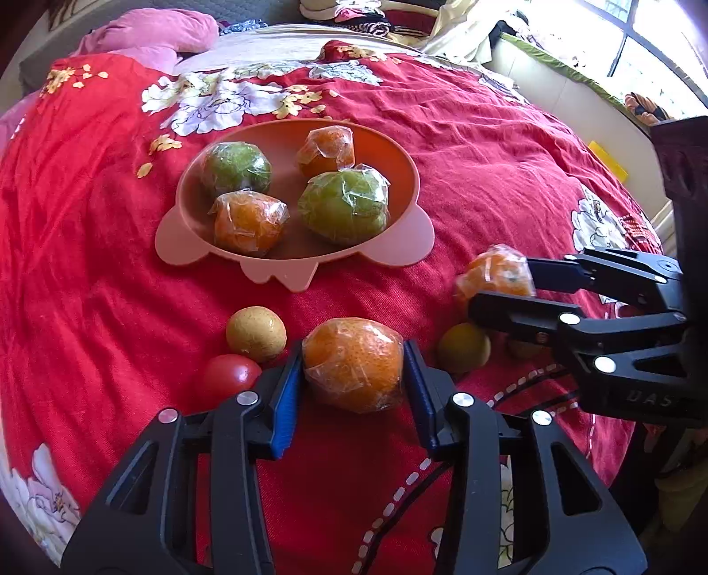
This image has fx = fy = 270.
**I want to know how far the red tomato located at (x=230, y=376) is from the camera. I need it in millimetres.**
95 mm

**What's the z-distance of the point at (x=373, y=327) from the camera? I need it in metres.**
0.102 m

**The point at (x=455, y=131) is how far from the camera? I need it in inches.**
8.8 in

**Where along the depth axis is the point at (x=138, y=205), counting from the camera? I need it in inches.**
5.6 in

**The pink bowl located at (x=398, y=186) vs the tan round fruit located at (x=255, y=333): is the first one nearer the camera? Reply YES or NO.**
NO

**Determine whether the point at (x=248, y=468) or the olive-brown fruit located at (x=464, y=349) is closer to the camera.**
The point at (x=248, y=468)

